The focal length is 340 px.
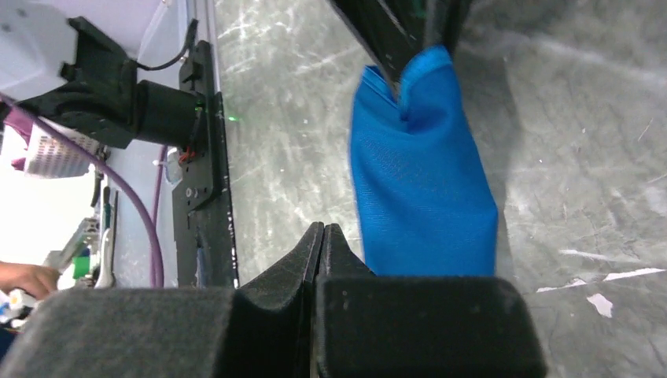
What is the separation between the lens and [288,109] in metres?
0.28

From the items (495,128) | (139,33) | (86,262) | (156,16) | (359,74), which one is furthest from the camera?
(86,262)

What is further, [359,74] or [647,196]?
[359,74]

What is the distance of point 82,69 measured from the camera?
0.27 metres

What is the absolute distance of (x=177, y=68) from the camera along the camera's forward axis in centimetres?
47.1

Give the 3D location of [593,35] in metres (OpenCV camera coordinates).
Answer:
(0.106, -0.063, 0.141)

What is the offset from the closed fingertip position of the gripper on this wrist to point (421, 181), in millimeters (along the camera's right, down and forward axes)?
(43, -21, 7)

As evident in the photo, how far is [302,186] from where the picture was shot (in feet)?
0.85

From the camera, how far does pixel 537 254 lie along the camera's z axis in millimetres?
146

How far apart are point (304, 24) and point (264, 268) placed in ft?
0.67

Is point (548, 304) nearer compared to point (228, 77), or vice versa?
point (548, 304)

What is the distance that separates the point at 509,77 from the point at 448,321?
0.534 feet

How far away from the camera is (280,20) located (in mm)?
308

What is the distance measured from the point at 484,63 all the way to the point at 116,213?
2.094 feet

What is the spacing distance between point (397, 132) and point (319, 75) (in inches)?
4.82

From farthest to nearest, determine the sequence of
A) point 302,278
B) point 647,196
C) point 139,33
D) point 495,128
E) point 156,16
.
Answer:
point 139,33 → point 156,16 → point 495,128 → point 647,196 → point 302,278

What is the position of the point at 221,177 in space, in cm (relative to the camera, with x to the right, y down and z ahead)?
(-12.0, -1.0, 34.5)

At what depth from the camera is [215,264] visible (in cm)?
33.2

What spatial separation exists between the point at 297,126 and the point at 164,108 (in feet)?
0.53

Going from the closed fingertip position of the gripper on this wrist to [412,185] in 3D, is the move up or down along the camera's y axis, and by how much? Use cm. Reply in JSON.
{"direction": "up", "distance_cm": 2.0}

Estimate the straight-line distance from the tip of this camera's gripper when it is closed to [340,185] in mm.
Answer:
85

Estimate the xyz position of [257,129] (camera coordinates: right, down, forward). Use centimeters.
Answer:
(-7.5, -5.3, 31.4)

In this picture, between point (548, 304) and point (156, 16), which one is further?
point (156, 16)

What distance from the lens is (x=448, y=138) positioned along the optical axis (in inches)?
6.04

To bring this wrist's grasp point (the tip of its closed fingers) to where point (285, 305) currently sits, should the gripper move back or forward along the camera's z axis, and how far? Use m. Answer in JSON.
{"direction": "back", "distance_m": 0.103}

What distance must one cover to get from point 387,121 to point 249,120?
19.1 centimetres

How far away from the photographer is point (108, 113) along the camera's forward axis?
0.978 ft
